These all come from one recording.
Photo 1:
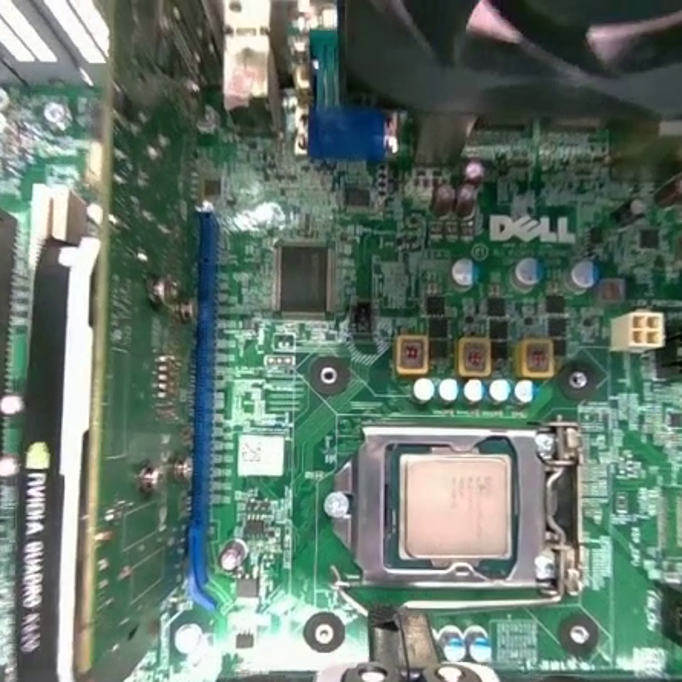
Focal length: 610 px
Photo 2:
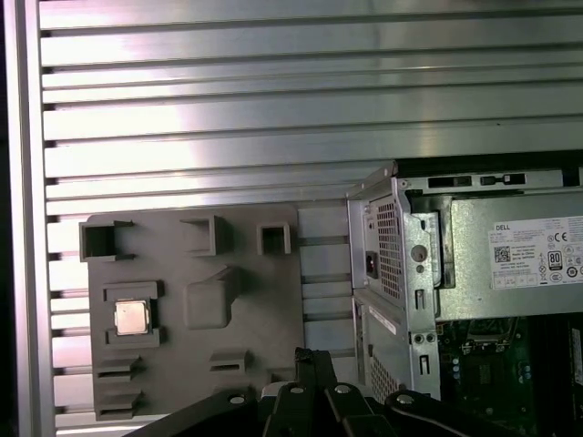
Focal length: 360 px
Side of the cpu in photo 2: left.
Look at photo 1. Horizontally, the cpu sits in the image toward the right.
